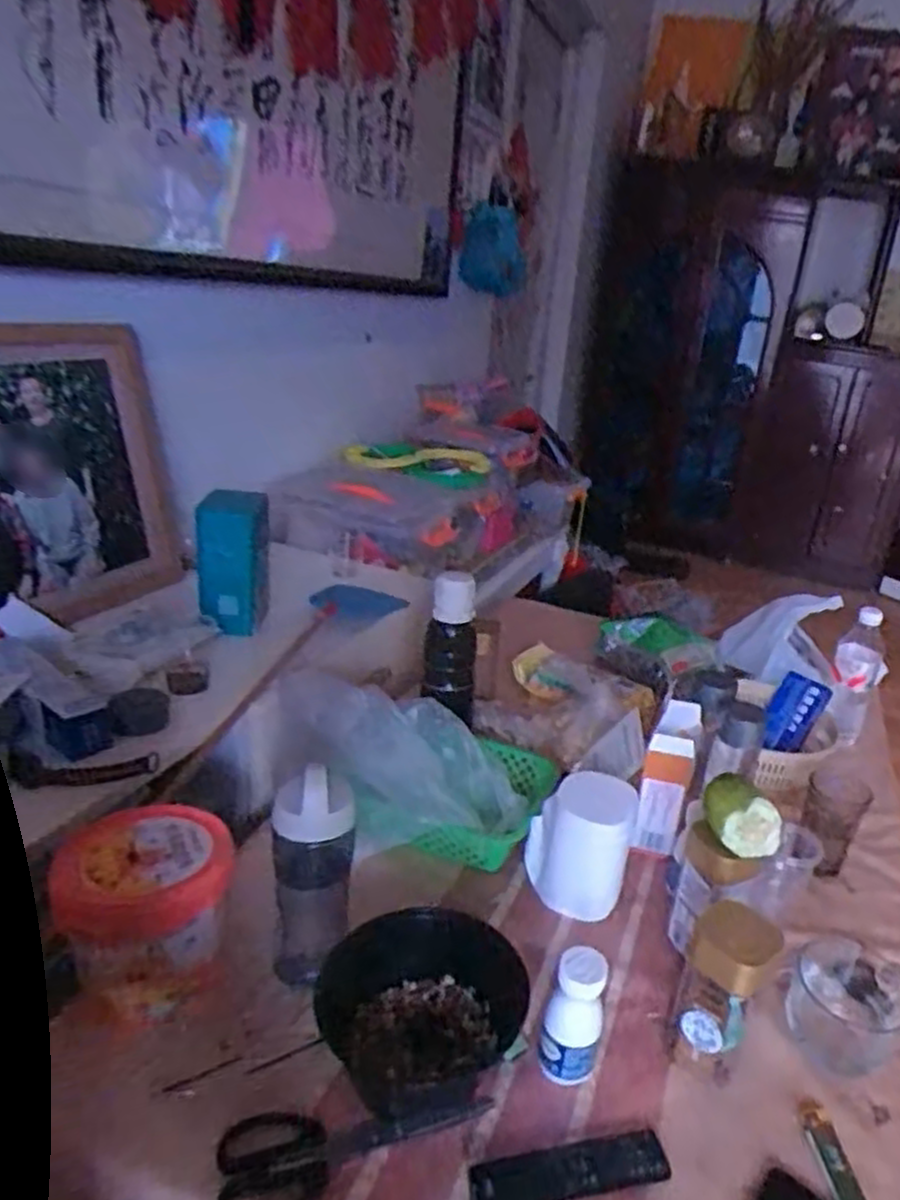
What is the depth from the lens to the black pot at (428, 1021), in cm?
68.5
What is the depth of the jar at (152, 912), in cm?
68.2
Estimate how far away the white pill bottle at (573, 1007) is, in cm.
65.5
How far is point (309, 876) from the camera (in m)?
0.658
